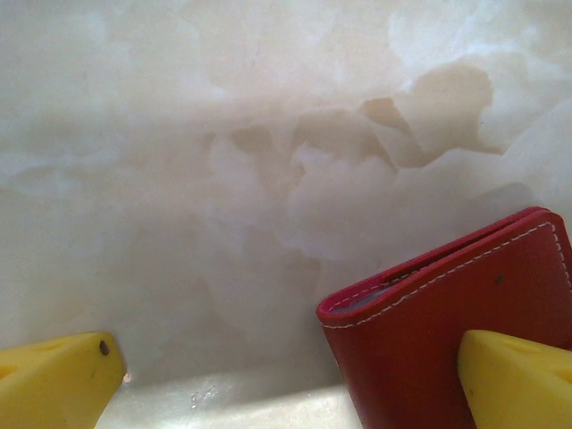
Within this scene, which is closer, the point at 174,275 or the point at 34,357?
the point at 34,357

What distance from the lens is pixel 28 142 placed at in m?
0.083

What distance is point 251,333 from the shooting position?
9.7cm

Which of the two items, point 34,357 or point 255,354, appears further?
point 255,354

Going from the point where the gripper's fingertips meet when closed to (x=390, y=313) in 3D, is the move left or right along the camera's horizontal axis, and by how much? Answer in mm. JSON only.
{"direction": "right", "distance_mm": 26}

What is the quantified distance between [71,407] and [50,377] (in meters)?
0.013

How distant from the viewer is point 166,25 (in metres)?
0.085

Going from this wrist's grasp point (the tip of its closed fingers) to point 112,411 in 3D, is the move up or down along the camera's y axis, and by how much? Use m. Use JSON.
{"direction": "down", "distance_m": 0.018}

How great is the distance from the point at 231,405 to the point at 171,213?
0.186 ft

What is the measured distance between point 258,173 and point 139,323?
5.0 centimetres

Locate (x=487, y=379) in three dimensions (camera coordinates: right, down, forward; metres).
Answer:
(0.049, 0.038, 0.082)

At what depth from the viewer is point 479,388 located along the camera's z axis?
0.085 meters

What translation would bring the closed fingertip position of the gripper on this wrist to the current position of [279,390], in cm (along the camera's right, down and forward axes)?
(-0.1, 1.5, 0.7)

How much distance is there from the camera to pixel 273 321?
0.322 feet

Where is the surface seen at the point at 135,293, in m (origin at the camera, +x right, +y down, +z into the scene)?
(-0.038, 0.020, 0.091)

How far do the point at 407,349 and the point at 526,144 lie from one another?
0.235ft

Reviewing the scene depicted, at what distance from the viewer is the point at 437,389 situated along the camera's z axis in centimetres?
9.1

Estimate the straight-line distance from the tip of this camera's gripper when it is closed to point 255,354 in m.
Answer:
0.010

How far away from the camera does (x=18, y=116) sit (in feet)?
0.268

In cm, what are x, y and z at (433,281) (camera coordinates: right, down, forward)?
(3.9, 1.6, 8.9)

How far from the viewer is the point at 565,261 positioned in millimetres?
96

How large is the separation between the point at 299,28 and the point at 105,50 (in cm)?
4.8

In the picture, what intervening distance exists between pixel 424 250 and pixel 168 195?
74mm

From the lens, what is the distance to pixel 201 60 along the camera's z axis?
8.7 cm
